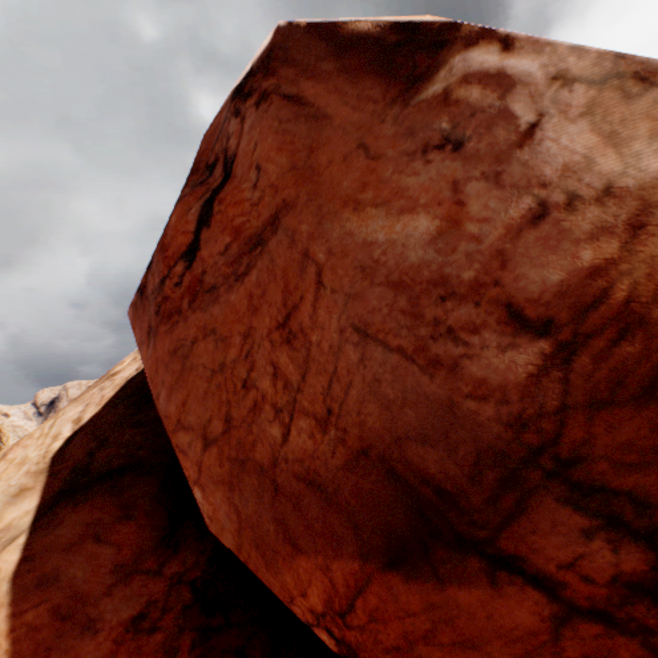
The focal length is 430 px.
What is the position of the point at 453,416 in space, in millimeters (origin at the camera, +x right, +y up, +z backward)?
(1172, -828, -3964)

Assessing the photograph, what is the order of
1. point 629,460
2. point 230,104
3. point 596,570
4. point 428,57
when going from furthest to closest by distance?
point 230,104
point 428,57
point 596,570
point 629,460

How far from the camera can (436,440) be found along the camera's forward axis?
4108 mm

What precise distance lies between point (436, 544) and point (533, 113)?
4.39 m

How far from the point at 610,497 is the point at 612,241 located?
85.9 inches

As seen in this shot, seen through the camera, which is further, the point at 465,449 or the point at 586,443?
the point at 465,449

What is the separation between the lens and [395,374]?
4390mm

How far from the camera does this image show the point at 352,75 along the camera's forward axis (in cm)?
565

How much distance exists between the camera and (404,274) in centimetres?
450

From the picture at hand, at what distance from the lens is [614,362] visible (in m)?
3.47

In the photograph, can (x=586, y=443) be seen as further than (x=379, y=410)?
No

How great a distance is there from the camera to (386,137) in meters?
5.15

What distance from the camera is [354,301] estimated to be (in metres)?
4.83

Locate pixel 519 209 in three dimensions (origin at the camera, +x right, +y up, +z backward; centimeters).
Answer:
(180, 113, -406)

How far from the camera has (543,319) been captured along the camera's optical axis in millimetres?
3716

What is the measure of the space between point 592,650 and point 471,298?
144 inches

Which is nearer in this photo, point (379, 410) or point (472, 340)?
point (472, 340)

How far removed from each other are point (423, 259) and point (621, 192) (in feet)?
5.88

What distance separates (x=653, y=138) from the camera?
3.75 metres

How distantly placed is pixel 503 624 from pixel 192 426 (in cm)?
501

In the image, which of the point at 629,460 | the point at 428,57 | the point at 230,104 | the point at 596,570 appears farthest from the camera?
the point at 230,104

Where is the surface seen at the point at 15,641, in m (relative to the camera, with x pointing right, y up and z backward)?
(-5.21, -5.20, -6.96)

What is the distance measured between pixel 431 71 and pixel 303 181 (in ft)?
6.55
